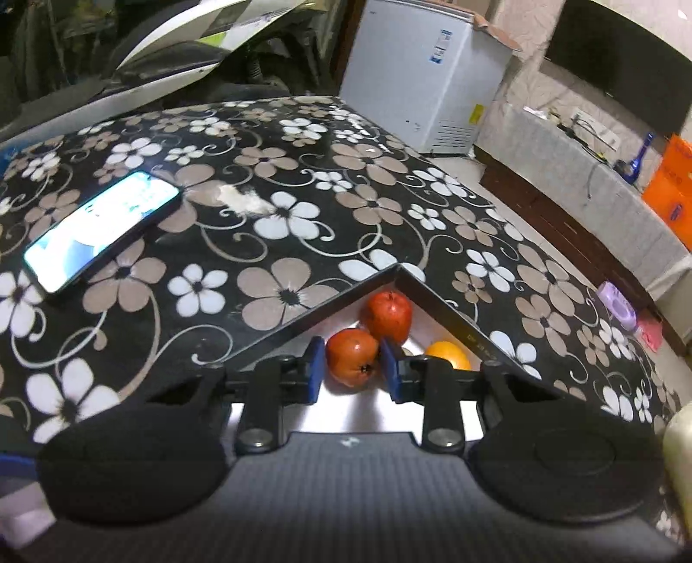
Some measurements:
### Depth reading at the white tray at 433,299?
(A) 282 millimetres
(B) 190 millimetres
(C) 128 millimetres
(B)

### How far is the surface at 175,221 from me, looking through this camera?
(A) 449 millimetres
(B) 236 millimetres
(B)

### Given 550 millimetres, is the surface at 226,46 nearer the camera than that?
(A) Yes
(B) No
(B)

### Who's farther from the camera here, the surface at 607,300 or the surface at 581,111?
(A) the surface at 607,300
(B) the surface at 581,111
(B)

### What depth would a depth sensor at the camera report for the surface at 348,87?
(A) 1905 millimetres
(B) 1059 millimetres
(A)

